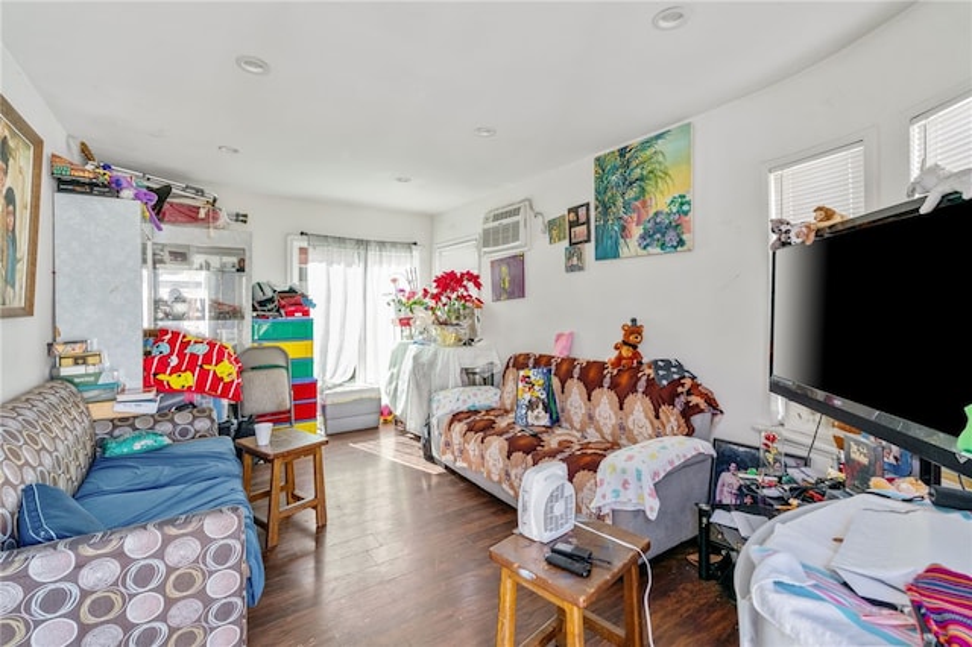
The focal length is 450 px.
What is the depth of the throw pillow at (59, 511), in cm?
125.8
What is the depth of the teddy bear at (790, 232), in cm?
179.9
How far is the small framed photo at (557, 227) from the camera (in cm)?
360.7
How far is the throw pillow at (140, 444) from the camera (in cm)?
243.6
